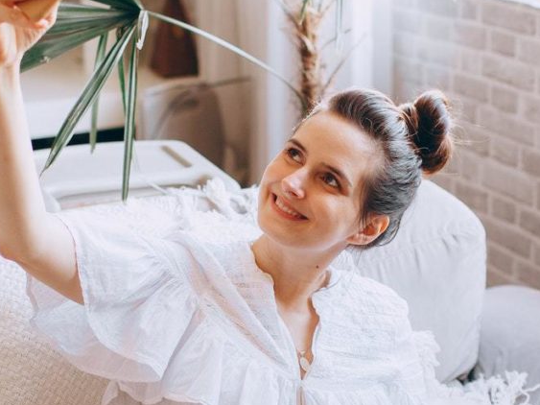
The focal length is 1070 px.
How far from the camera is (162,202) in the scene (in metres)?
2.06

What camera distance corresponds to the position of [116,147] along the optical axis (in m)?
2.69

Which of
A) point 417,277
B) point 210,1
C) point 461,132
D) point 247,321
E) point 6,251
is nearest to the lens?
point 6,251

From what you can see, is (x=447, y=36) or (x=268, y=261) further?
(x=447, y=36)

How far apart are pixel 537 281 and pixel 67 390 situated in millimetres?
1624

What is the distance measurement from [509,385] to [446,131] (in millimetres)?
671

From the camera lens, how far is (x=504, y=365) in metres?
2.24

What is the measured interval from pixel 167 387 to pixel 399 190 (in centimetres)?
47

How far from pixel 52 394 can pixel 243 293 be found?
1.10ft

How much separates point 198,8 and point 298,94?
1.24 m

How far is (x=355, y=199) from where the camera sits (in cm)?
161

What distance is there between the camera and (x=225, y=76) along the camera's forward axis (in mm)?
3684

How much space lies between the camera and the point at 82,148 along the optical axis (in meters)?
2.66

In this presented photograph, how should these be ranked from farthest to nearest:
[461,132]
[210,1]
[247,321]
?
[210,1] → [461,132] → [247,321]

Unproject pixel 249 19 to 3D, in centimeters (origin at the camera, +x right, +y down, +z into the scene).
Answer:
(-7, -60, 356)

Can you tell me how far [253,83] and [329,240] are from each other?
209cm

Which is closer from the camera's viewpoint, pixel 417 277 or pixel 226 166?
pixel 417 277

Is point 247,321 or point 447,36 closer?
point 247,321

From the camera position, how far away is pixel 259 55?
3.49 metres

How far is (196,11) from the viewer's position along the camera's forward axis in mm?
3808

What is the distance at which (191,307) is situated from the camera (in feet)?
5.15

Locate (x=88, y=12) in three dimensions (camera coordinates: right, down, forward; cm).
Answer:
(-34, -35, 202)

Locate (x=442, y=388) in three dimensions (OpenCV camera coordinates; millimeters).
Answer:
(328, 352, 2020)
